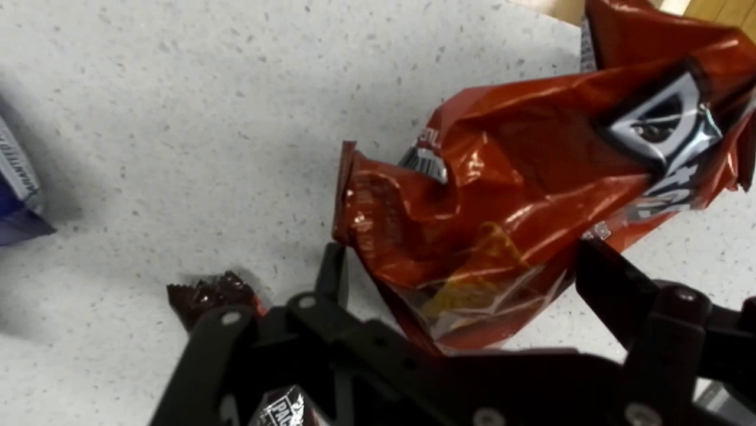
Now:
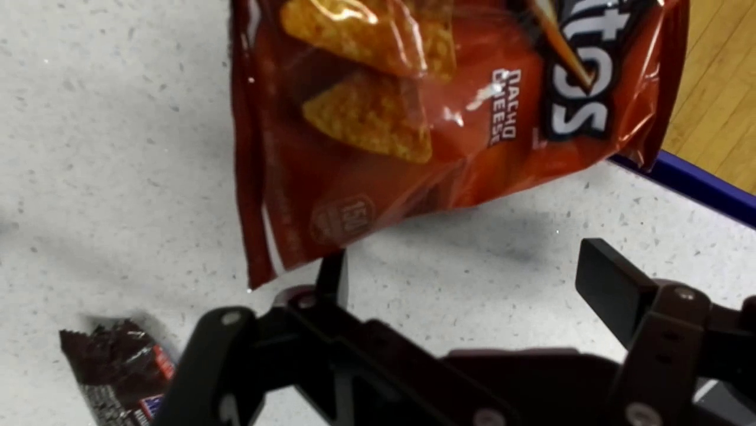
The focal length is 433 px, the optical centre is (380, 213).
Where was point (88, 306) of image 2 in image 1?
[186, 265]
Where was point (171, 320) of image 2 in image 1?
[264, 273]
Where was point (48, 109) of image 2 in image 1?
[145, 73]
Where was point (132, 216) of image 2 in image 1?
[225, 172]
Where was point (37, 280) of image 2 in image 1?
[139, 243]
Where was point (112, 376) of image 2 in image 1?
hidden
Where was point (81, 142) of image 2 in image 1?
[176, 102]
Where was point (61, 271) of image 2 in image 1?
[161, 233]
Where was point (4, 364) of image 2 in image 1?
[112, 328]
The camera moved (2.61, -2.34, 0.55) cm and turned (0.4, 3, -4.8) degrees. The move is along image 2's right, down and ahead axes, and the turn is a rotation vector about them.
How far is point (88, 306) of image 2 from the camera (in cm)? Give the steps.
Same point in image 1: (186, 265)
Lens distortion: small
With the camera's turn undone = (186, 265) rotated by (-0.4, -3, 4.8) degrees = (154, 252)
Shift in x = 154 − 88 = 66 px
Pixels from centre = 154 − 380 = -226 px
Depth = (focal length × move right − pixels from centre × move ahead) / shift = (433 × 2.61 − (-226) × 0.55) / 66 = (1130.13 − (-124.3)) / 66 = 1254.43 / 66 = 19.0 cm
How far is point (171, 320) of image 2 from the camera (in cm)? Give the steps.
Same point in image 1: (264, 273)
Lens distortion: small
With the camera's turn undone = (264, 273) rotated by (-0.4, -3, 4.8) degrees = (234, 266)
Shift in x = 234 − 171 = 63 px
Pixels from centre = 234 − 380 = -146 px
Depth = (focal length × move right − pixels from centre × move ahead) / shift = (433 × 2.61 − (-146) × 0.55) / 63 = (1130.13 − (-80.3)) / 63 = 1210.43 / 63 = 19.2 cm
